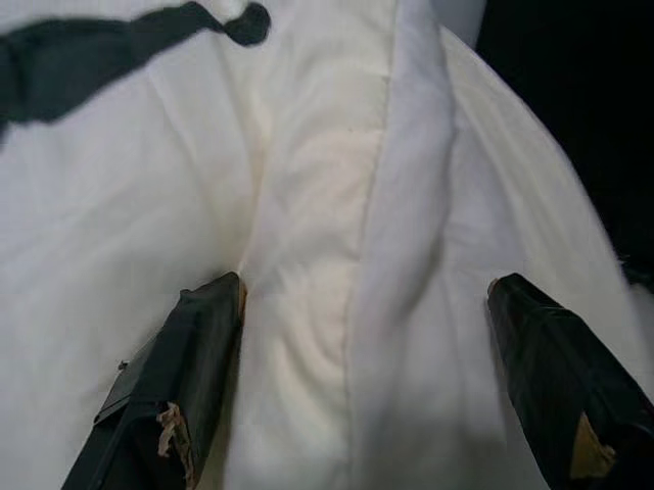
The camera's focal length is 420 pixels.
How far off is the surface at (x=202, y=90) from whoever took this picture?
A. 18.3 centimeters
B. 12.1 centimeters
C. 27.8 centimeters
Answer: B.
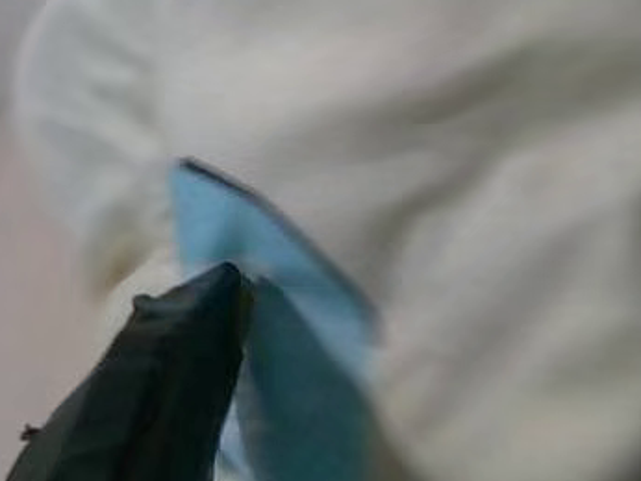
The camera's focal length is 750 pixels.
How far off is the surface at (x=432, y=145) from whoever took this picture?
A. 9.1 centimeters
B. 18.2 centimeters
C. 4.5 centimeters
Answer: A.
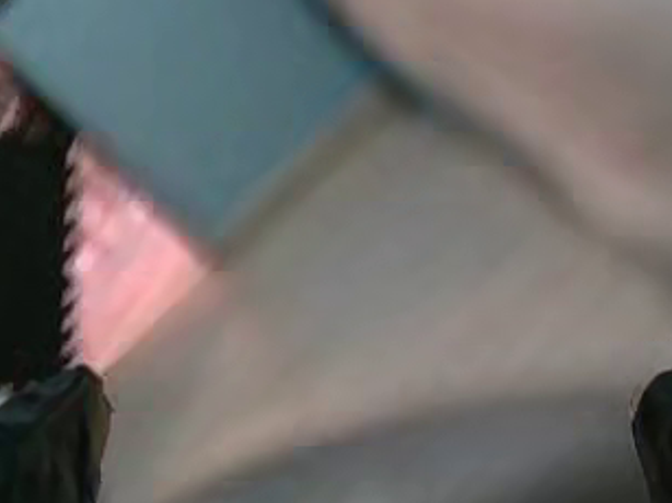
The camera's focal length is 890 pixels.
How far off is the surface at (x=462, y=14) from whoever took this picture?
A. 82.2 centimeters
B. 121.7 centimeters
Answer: A.
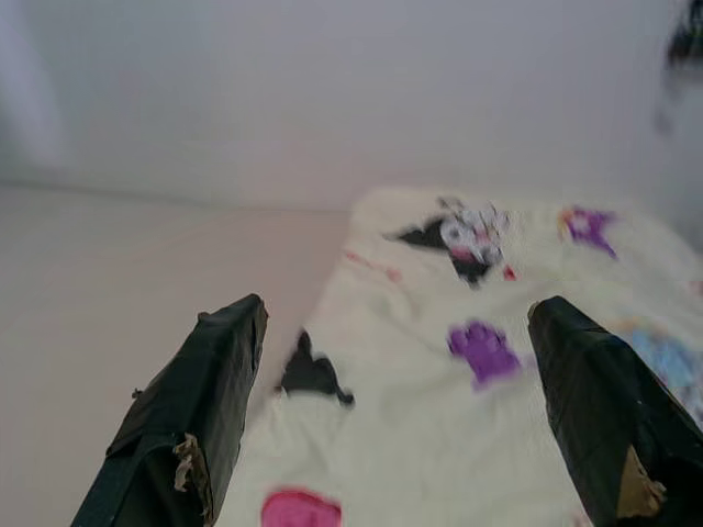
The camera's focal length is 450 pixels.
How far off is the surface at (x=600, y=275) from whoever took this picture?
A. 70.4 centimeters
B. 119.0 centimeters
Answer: A.
